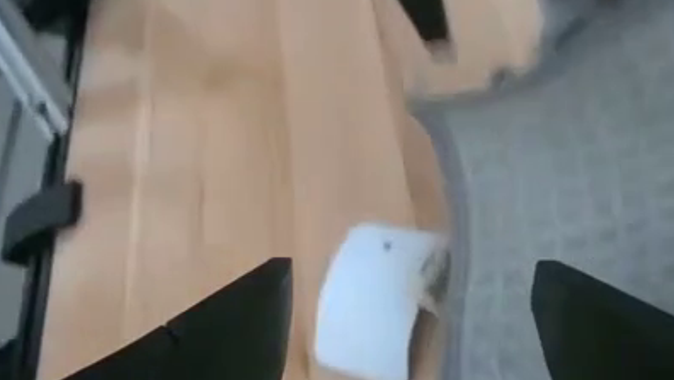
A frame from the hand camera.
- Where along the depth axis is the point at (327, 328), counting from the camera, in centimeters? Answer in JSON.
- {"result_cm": 18.2}
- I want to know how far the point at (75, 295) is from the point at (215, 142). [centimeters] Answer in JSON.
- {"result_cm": 9.9}
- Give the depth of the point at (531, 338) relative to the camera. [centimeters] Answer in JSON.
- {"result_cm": 13.4}
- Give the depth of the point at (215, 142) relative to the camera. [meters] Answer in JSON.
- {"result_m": 0.251}
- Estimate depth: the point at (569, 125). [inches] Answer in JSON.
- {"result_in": 5.7}
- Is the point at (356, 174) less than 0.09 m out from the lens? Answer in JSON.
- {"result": false}
